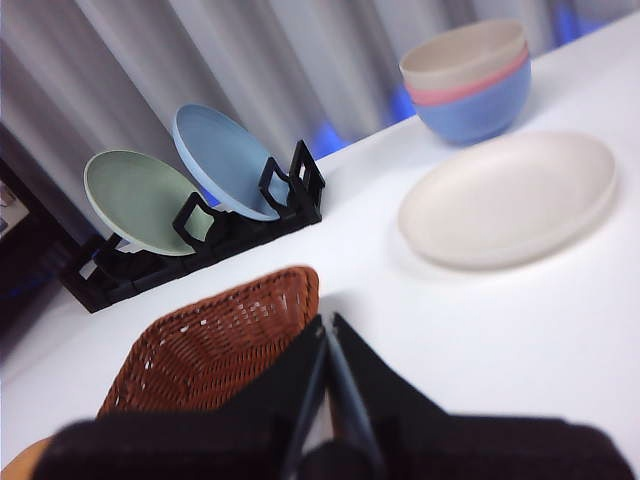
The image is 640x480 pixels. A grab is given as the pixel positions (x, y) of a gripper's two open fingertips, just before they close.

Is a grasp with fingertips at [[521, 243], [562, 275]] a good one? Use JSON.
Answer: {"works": true}

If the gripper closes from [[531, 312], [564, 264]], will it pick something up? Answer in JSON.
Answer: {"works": false, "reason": "misses"}

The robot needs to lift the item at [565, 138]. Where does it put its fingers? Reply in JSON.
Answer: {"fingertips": [[548, 209], [619, 230]]}

